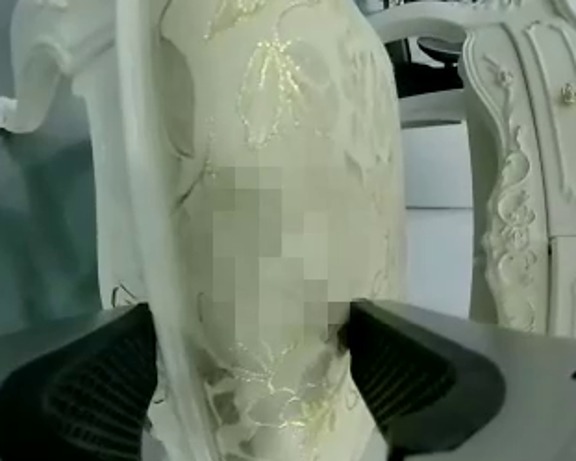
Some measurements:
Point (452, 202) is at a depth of 2.074 m.
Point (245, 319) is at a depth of 0.076 m.
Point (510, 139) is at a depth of 0.358 m.
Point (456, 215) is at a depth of 2.035 m.
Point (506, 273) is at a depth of 0.342 m.
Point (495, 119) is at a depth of 0.371 m.
